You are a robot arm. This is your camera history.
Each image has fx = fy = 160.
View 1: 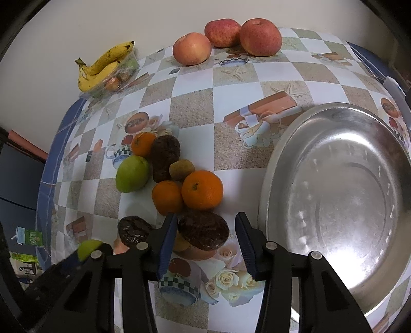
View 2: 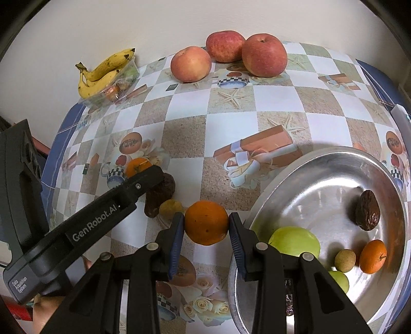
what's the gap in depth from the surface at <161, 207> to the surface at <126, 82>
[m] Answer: ~0.130 m
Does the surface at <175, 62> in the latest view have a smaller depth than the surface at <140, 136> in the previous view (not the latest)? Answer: Nope
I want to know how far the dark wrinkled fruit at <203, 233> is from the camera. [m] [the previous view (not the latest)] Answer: ~0.118 m
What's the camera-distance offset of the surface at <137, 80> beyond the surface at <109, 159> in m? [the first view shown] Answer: ~0.063 m
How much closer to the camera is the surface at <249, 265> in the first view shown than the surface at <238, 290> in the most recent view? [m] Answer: 0.031 m
